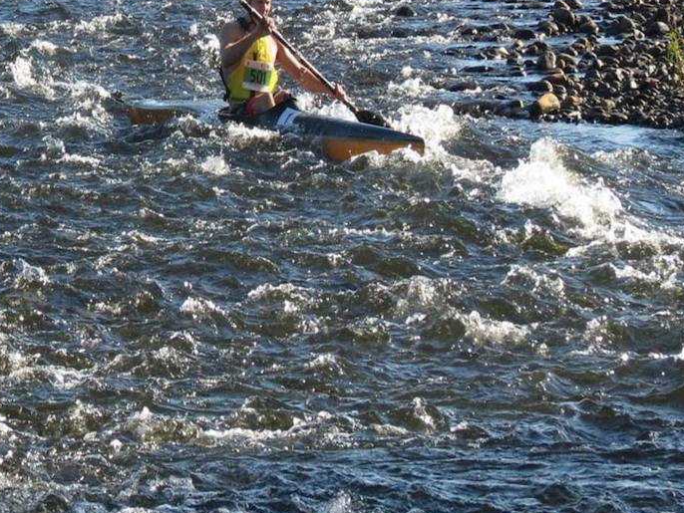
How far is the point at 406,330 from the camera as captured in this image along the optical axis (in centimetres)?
1160

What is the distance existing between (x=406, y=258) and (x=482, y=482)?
4.74m

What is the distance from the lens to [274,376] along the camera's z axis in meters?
10.5

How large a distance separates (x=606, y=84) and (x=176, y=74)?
686 cm

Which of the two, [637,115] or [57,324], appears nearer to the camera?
[57,324]

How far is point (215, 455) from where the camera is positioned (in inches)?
358

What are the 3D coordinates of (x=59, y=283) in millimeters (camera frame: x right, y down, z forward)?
(-2325, 231, 12368)

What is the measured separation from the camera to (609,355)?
11.1 m

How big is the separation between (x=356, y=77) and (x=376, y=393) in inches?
552

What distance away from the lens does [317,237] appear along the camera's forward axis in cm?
1392

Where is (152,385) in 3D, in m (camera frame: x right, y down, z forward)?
(-1.28, 0.88, 10.25)

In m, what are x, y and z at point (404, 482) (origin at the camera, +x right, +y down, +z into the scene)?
(0.34, 1.27, 8.75)

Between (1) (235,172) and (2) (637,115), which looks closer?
(1) (235,172)

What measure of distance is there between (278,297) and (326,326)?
755mm

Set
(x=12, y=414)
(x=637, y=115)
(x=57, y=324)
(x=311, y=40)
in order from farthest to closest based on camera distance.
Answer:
1. (x=311, y=40)
2. (x=637, y=115)
3. (x=57, y=324)
4. (x=12, y=414)

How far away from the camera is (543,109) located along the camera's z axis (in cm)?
2020

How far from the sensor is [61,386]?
10098 mm

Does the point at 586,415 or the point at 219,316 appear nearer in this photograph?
the point at 586,415

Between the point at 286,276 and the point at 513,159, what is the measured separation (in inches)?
200

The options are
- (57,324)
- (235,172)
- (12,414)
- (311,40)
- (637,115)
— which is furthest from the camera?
(311,40)

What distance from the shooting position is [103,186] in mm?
15752

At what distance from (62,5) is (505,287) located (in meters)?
22.9

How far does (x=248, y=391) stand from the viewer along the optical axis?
10.2m
